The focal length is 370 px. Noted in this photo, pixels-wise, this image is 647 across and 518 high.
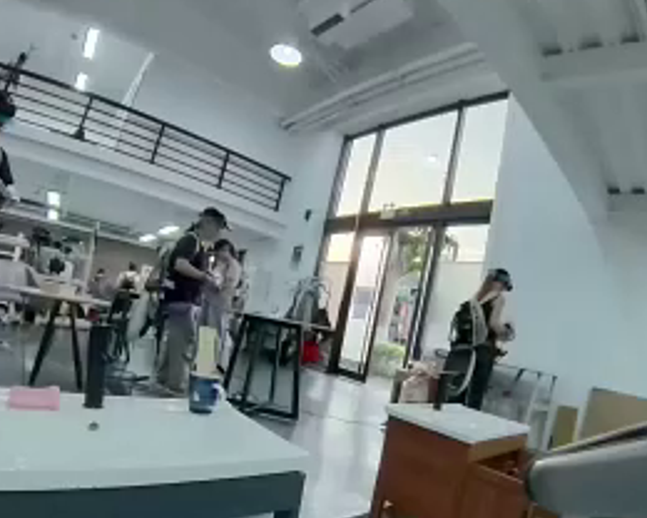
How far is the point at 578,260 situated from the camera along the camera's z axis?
10.569ft

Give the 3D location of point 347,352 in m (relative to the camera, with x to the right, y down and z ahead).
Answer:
(0.349, 1.452, 5.775)

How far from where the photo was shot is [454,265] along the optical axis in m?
4.764

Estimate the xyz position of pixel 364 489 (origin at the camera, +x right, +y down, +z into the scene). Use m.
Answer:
(0.175, 1.140, 1.632)

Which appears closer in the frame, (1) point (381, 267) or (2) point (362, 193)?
(1) point (381, 267)

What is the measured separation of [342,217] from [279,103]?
2.737 metres

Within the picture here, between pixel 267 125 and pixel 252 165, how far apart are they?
89.9cm

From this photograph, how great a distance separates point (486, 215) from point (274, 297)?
408.1 cm

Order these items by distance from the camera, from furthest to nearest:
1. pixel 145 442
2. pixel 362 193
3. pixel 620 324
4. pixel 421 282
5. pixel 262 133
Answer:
pixel 262 133 → pixel 362 193 → pixel 421 282 → pixel 620 324 → pixel 145 442

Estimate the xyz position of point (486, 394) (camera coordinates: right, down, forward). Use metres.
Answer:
(1.523, 1.242, 3.134)

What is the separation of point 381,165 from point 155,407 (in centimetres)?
607.4

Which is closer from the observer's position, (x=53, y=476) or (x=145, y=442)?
(x=53, y=476)

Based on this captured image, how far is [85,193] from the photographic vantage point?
604.2 centimetres

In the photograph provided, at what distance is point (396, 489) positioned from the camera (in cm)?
123.9

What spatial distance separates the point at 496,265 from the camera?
388.2 centimetres

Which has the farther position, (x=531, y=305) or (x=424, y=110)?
(x=424, y=110)

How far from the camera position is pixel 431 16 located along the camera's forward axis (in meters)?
5.052

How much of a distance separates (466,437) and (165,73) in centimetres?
739.5

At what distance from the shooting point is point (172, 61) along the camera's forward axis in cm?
654.0

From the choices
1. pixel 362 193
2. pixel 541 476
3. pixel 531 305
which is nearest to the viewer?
pixel 541 476

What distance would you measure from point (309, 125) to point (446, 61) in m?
3.093

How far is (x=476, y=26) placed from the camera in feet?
5.659

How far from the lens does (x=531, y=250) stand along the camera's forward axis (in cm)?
363.1
